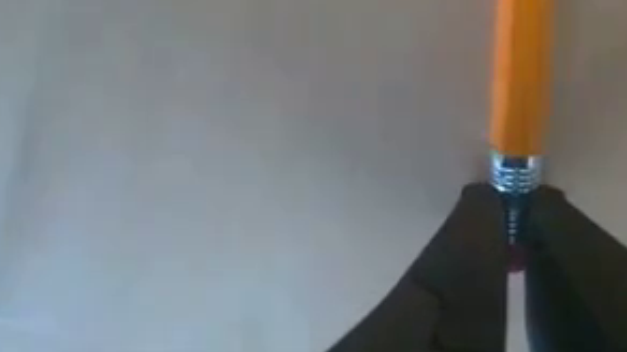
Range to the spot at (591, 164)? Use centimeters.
Estimated at 10.6 centimeters.
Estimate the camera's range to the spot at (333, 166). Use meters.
It's about 0.108 meters away.
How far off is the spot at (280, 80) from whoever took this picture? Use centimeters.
The camera is 10.1 centimeters from the spot at (280, 80).
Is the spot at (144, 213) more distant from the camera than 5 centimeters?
yep
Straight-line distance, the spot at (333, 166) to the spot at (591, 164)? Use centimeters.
roughly 4.1 centimeters
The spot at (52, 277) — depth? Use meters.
It's about 0.120 meters away.
